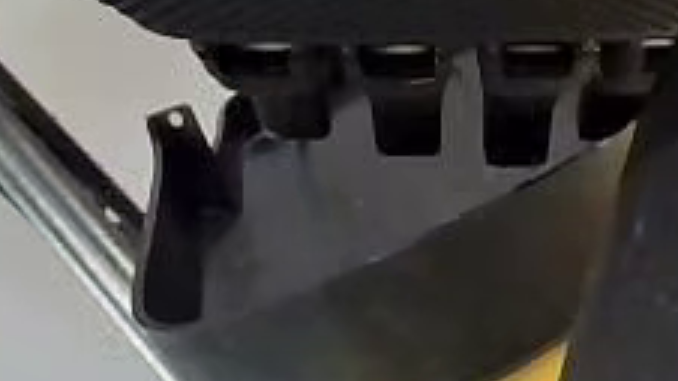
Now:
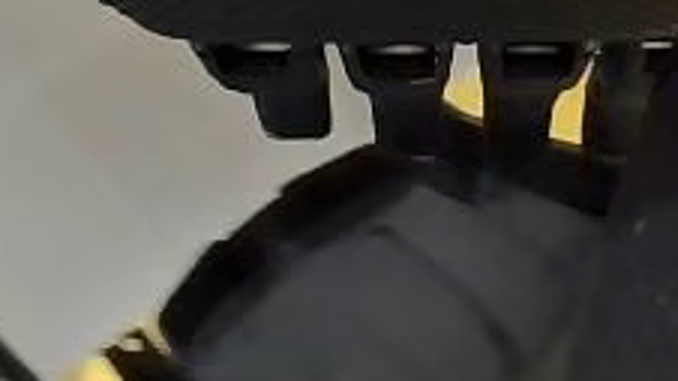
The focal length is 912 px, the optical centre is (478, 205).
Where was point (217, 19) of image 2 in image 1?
on the gripper
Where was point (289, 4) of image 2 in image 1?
on the gripper
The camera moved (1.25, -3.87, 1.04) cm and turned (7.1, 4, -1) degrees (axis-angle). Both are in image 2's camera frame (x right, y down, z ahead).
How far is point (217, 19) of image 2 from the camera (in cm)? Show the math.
In image 1: it moves with the camera, so can't triangulate
Depth by eye ≈ 9.0 cm
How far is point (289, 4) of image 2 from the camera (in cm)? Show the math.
In image 1: it moves with the camera, so can't triangulate
Depth by eye ≈ 8.8 cm
